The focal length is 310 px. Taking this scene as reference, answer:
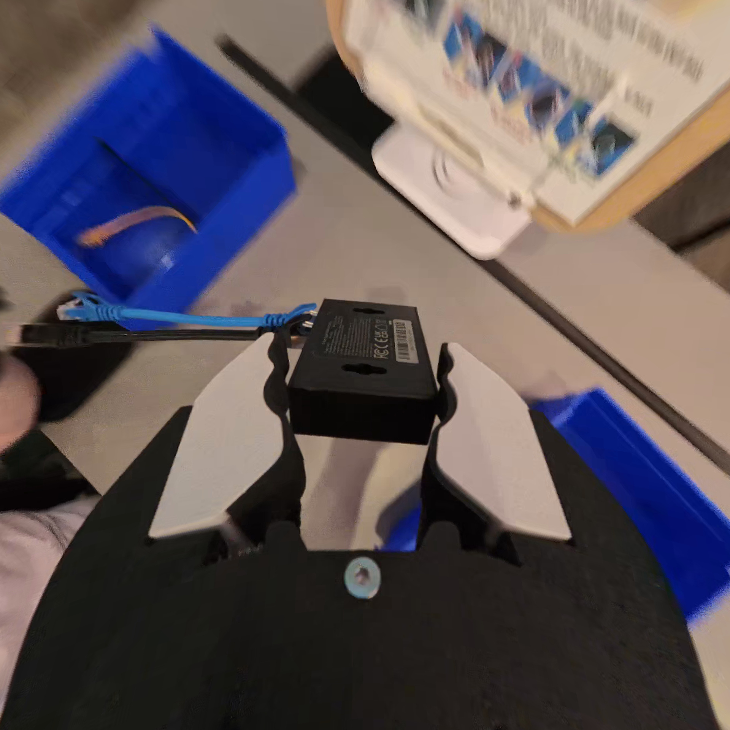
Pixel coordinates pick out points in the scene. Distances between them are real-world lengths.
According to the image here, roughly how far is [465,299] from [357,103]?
1.074ft

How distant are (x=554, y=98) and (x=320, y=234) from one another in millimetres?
287

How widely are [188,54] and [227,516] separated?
50.8 centimetres

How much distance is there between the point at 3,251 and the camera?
450 millimetres

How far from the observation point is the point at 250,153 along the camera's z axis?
17.38 inches

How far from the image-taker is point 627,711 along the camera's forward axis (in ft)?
0.12

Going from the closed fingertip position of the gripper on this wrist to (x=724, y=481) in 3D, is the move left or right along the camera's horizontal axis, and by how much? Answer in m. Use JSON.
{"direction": "right", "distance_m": 0.446}

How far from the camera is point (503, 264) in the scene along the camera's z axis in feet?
1.36

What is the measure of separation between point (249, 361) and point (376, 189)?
41.1 centimetres

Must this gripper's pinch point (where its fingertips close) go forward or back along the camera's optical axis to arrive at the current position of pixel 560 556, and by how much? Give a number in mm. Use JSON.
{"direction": "back", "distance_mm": 87}

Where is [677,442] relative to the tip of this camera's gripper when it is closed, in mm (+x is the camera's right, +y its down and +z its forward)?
(394, 108, 243)

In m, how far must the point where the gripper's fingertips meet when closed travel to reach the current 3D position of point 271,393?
0.06

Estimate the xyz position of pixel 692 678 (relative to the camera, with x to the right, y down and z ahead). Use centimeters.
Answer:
(4.6, 4.4, 4.3)

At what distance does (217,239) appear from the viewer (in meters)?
0.37

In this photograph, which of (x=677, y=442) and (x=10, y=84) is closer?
(x=677, y=442)

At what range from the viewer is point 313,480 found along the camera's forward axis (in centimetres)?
40.4

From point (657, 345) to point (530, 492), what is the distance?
477mm

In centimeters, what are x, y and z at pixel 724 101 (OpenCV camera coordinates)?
(21.3, -15.6, 18.1)

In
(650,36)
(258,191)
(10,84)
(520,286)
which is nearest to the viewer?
(650,36)

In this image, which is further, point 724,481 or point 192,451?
point 724,481

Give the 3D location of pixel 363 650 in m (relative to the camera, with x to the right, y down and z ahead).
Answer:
(0.000, 0.039, 0.041)

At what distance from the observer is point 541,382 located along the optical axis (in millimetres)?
399

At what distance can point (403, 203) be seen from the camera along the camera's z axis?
16.84 inches

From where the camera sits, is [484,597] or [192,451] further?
[192,451]

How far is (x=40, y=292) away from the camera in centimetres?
44.2

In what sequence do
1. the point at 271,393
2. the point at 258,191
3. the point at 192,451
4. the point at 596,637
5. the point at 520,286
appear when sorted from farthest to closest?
the point at 520,286, the point at 258,191, the point at 271,393, the point at 192,451, the point at 596,637

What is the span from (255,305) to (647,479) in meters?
0.51
